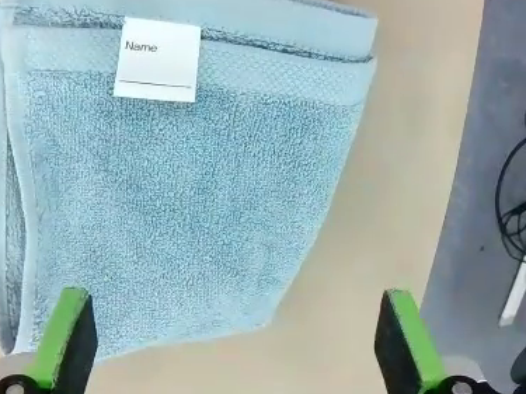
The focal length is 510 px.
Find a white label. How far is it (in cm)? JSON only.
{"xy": [160, 51], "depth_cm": 20.0}
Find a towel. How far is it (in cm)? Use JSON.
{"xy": [176, 209], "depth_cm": 22.9}
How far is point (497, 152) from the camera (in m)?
1.340
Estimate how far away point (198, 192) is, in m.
0.229
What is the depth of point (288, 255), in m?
0.255
